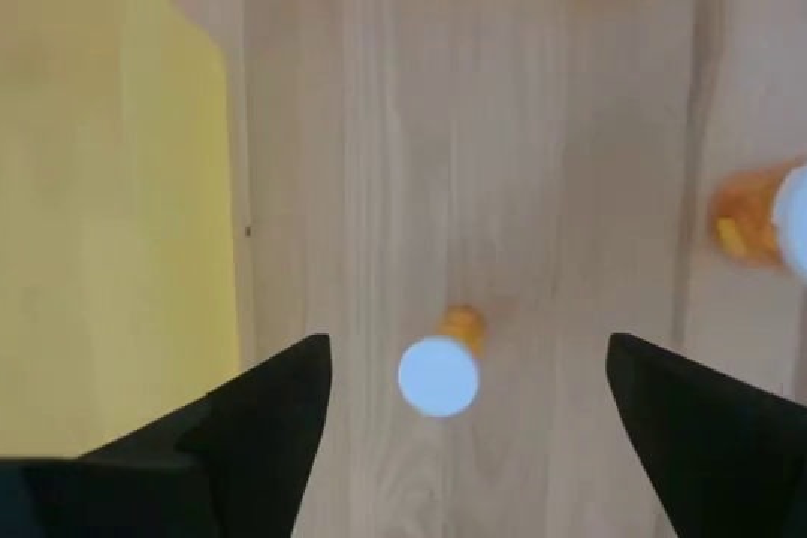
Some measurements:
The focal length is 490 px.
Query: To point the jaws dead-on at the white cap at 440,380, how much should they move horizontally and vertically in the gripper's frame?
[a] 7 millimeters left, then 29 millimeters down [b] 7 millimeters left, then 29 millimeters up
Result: a
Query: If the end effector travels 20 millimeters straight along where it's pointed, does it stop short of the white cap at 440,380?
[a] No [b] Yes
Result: b
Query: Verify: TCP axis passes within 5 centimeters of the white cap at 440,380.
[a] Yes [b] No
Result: a
